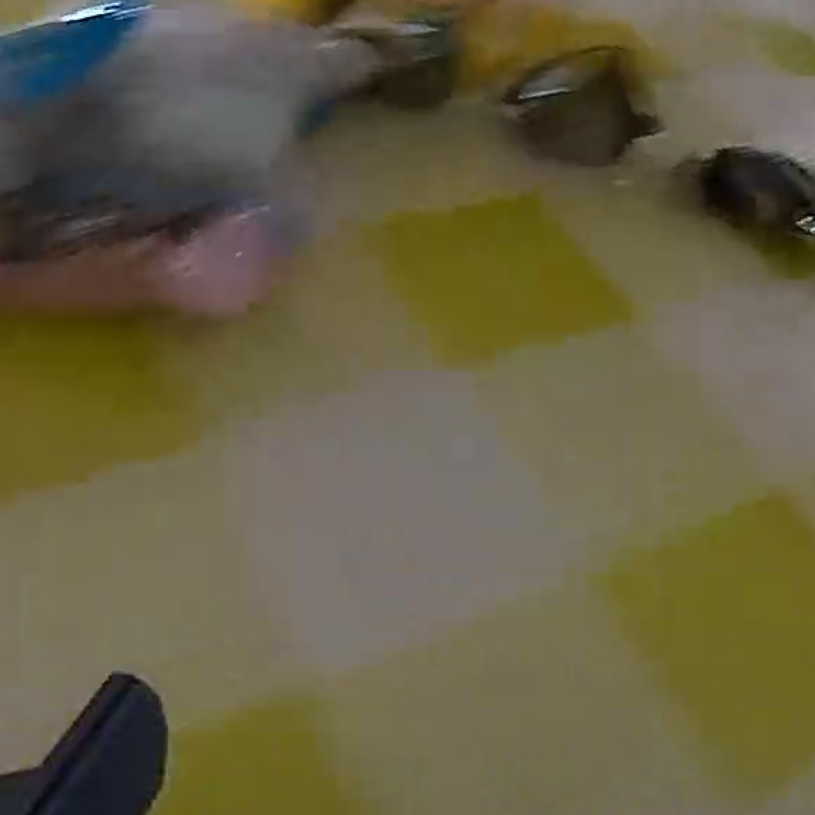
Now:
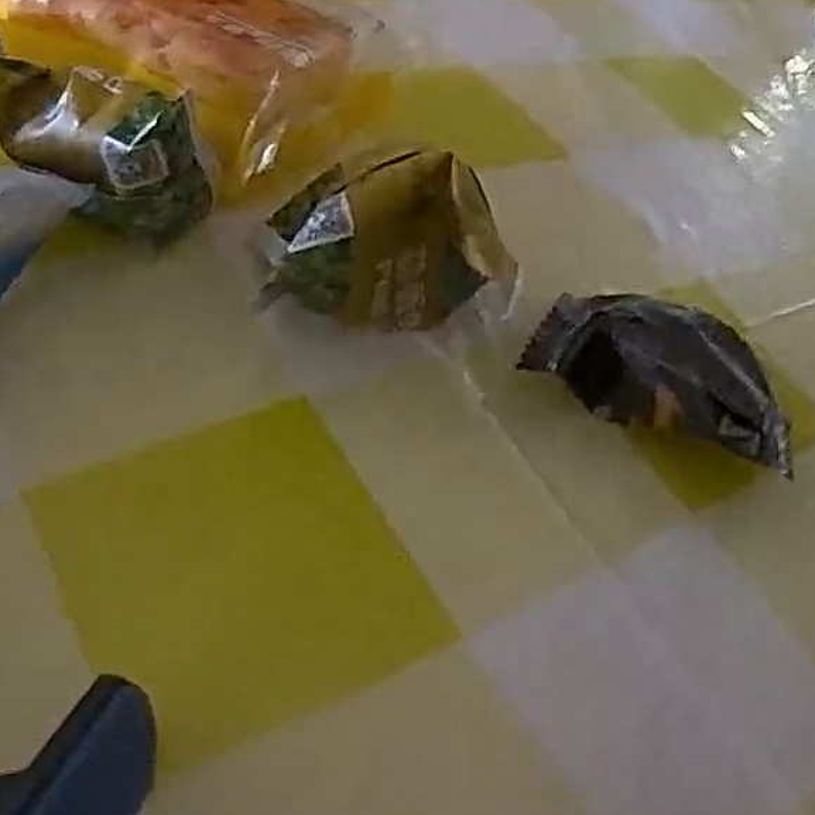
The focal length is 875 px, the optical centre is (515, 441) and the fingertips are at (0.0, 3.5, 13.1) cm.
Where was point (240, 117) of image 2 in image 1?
[480, 25]
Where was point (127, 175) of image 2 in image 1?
[420, 48]
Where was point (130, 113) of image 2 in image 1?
[410, 17]
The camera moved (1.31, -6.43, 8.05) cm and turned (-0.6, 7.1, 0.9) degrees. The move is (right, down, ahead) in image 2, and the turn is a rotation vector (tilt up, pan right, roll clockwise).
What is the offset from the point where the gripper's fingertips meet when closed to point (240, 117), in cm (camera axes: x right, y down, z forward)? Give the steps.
In image 1: (480, 25)
Lens distortion: too large to triangulate
Depth by eye ≈ 16.3 cm
Right of the camera ≈ -5.6 cm
Down from the camera ≈ -6.6 cm
Offset = (right, down, depth) - fingertips = (-5.6, -6.6, 16.3) - (0.0, 3.5, 13.1) = (-5.6, -10.1, 3.2) cm
Is that point where the fingertips would close? no
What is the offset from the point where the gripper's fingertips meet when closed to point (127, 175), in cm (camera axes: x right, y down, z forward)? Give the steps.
In image 1: (420, 48)
Lens distortion: too large to triangulate
Depth by eye ≈ 14.5 cm
Right of the camera ≈ -7.2 cm
Down from the camera ≈ -4.9 cm
Offset = (right, down, depth) - fingertips = (-7.2, -4.9, 14.5) - (0.0, 3.5, 13.1) = (-7.2, -8.4, 1.4) cm
Is that point where the fingertips would close? no
